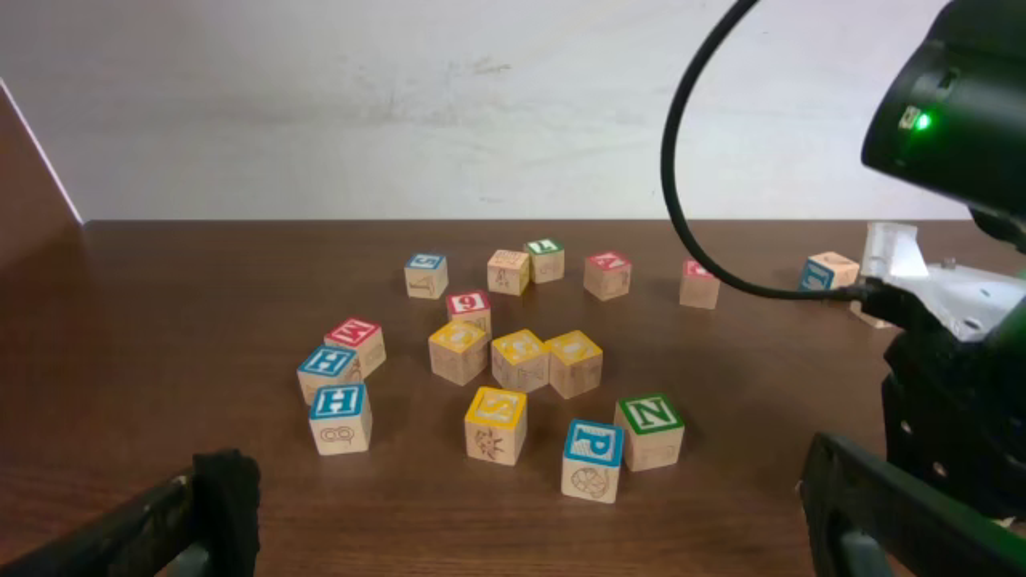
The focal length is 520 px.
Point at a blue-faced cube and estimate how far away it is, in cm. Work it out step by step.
Pixel: (340, 407)
Opposite edges: (337, 387), (344, 452)
Size in pixels = √((344 - 337)² + (452 - 387)²) = 65 px
True size ≈ 3.9 cm
Distance from the camera = focal length · true size / size in pixels = 520 · 3.9 / 65 = 31.2 cm
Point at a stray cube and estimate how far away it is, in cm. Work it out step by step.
Pixel: (593, 451)
Opposite edges: (586, 499), (598, 423)
Size in pixels = √((598 - 586)² + (499 - 423)²) = 77 px
True size ≈ 4.1 cm
Distance from the camera = focal length · true size / size in pixels = 520 · 4.1 / 77 = 27.7 cm
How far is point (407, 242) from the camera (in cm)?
57.4
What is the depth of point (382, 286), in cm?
49.3
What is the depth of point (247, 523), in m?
0.09
